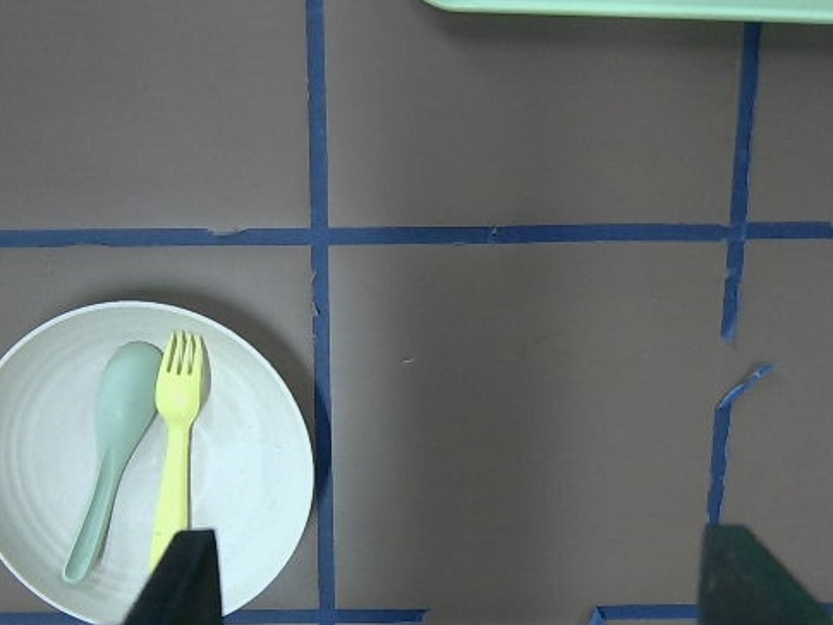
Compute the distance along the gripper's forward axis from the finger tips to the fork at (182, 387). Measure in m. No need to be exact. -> 0.30 meters
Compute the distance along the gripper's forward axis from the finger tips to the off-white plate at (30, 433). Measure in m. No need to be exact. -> 0.30 meters
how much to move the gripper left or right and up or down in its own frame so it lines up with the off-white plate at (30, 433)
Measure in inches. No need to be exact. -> left: 9 inches; down: 3 inches
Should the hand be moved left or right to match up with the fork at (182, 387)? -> left
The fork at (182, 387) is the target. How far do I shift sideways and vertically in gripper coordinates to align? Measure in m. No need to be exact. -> left: 0.14 meters; down: 0.04 meters
